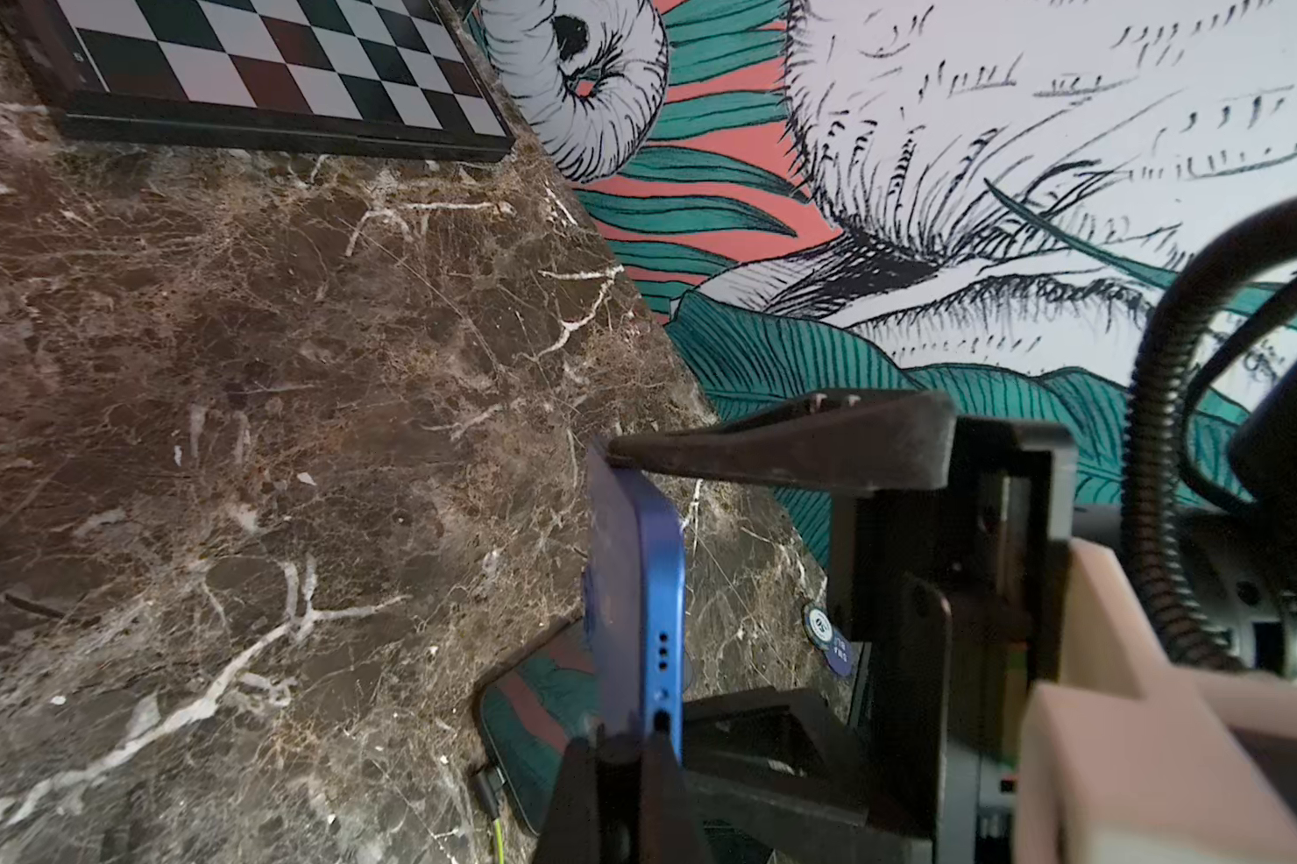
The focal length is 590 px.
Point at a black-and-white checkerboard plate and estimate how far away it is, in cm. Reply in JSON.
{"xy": [204, 34], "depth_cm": 30.5}
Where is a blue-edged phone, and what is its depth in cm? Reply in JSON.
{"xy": [636, 560], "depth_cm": 10.1}
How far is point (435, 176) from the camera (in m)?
0.43
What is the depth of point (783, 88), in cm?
51.0
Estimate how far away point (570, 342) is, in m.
0.46
